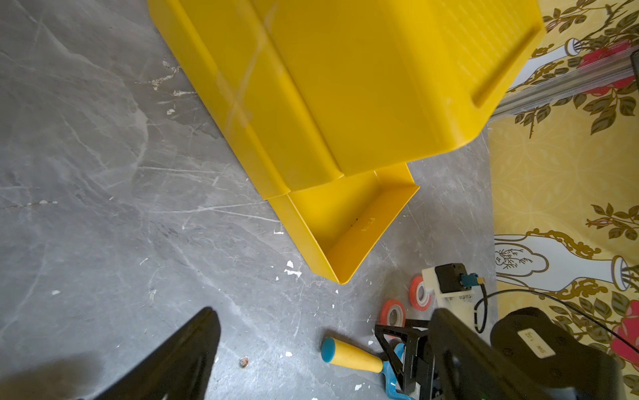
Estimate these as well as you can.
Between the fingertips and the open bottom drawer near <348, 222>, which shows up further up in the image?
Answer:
the open bottom drawer near <348, 222>
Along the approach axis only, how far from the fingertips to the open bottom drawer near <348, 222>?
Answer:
218 mm
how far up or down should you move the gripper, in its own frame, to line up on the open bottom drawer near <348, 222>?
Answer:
down by 97 mm
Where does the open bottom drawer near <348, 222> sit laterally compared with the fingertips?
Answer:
right by 42 mm
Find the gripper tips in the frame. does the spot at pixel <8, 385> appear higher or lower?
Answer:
lower
